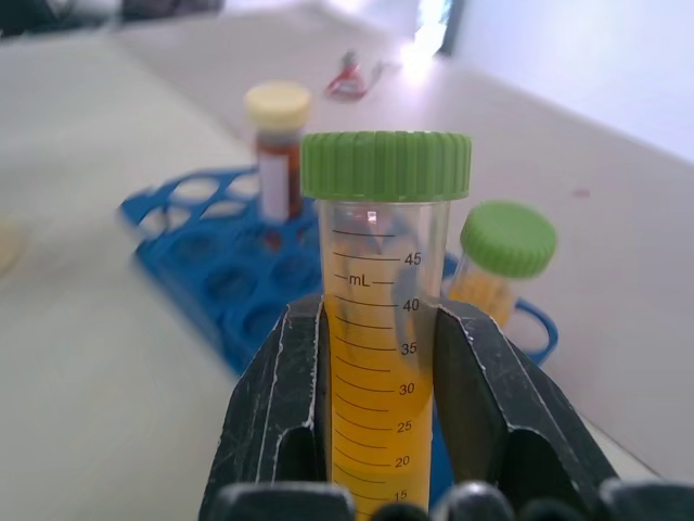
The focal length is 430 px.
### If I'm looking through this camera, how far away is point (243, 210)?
About 29.2 centimeters

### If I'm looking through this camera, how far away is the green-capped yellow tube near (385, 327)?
About 8.7 centimeters

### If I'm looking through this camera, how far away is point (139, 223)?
About 26.1 centimeters

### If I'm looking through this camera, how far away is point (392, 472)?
About 9.9 centimeters

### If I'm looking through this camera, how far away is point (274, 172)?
About 24.1 centimeters

